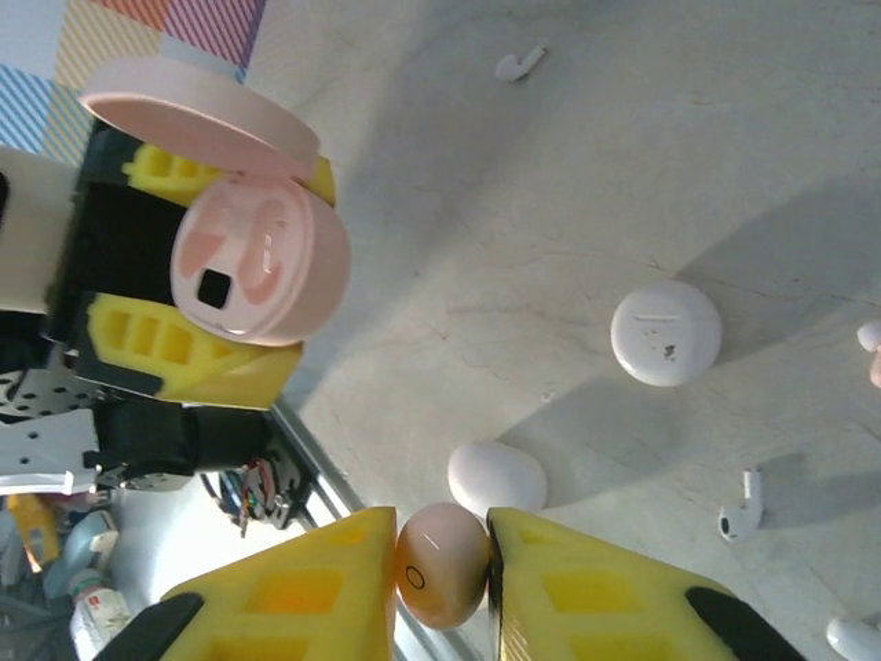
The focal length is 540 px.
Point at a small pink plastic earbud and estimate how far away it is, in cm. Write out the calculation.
Location: (441, 563)
Endpoints: (439, 630), (446, 502)
Apparent size = sqrt((446 - 439)^2 + (630 - 502)^2) = 128 px
True size: about 2.0 cm
Distance = focal length * true size / apparent size = 540 * 2.0 / 128 = 8.4 cm
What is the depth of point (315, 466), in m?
0.463
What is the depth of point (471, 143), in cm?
36.1
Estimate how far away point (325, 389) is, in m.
0.460
